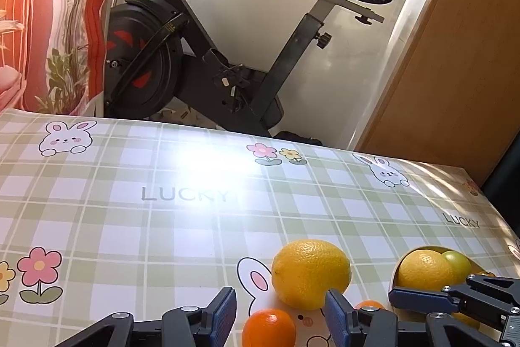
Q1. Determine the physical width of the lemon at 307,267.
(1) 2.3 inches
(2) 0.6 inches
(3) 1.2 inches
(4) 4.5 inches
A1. (1)

